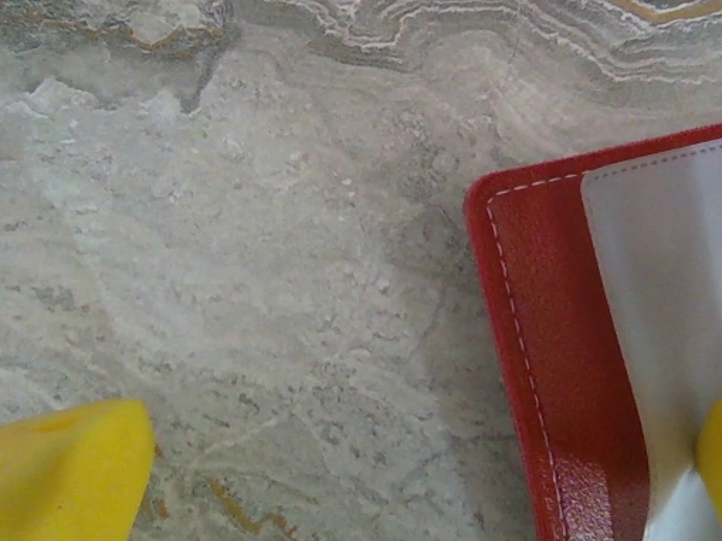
- lateral gap to the red card holder near (555, 334) (centimetres; positive means left): -2.1
- TCP vertical move in camera frame for the red card holder near (555, 334): up
